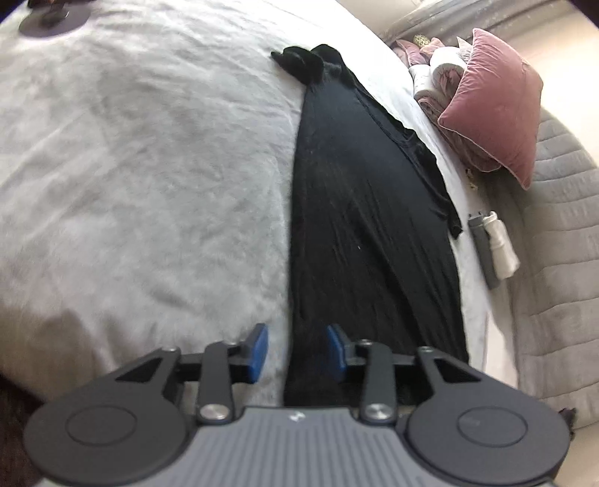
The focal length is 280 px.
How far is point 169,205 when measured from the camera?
5.90 inches

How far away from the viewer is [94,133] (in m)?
0.13

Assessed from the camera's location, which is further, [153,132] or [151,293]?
[153,132]

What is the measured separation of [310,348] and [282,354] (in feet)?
0.07

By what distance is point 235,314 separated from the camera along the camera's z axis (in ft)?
0.51

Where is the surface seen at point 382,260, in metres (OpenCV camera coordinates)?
(0.088, -0.002, 0.279)

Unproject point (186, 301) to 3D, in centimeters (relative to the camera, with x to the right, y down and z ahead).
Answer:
(-5.8, 2.0, 13.9)

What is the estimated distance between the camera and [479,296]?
529 mm

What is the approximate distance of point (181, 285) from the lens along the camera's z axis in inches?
5.51

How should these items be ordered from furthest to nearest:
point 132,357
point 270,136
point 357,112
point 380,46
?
point 380,46 → point 357,112 → point 270,136 → point 132,357

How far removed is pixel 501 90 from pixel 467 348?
0.89 metres

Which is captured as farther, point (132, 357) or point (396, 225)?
point (396, 225)

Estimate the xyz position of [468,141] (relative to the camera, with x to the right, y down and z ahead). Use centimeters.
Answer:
(69.1, -49.0, 89.7)

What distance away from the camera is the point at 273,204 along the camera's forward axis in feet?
0.68

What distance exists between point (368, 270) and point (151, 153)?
20.7 cm

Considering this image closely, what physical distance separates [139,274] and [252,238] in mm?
79

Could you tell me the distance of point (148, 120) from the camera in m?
0.15

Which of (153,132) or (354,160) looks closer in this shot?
(153,132)

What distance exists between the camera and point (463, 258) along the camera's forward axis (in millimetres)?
519

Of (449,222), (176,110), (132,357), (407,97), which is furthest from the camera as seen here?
(407,97)

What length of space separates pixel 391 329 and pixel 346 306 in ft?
0.22

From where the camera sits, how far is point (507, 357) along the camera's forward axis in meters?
0.55

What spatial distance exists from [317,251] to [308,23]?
1.945 ft
